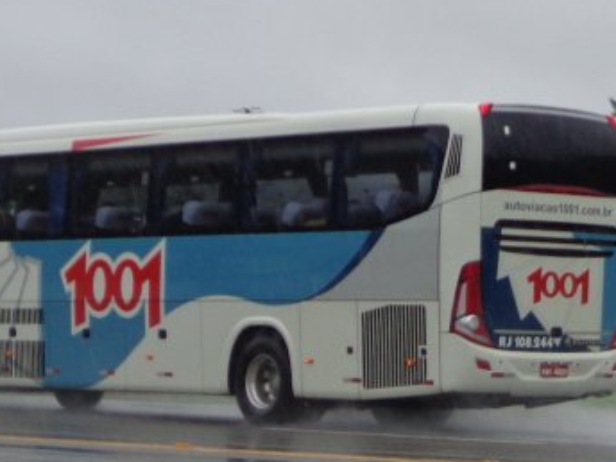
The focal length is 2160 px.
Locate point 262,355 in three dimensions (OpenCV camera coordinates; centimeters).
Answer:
(-48, 132, 2287)

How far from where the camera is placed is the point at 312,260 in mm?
22026

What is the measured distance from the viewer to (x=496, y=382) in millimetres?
20968

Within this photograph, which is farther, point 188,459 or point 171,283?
point 171,283

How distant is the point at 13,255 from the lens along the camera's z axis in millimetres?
25653

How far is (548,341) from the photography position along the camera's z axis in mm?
21529

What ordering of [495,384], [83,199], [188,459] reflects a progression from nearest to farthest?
[188,459] → [495,384] → [83,199]

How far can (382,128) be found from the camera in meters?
21.6

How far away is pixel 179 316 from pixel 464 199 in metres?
4.17

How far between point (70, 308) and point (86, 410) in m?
1.86

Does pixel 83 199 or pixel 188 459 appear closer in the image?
pixel 188 459

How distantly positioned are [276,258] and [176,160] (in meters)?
1.99

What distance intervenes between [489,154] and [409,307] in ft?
5.61

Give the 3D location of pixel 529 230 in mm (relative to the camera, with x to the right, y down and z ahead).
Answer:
(2180, -9, 21288)

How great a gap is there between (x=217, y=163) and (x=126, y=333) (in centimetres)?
253

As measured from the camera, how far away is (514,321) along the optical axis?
69.7 feet

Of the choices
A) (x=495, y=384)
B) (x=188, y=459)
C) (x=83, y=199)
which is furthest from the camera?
(x=83, y=199)

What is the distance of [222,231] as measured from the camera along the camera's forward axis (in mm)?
23013

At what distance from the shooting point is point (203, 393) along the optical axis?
76.7ft

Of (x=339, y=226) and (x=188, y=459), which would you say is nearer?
(x=188, y=459)

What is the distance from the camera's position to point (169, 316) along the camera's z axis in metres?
23.7

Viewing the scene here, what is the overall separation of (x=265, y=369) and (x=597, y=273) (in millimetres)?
3658

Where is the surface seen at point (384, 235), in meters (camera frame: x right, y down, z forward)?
(0.75, 0.04, 21.40)
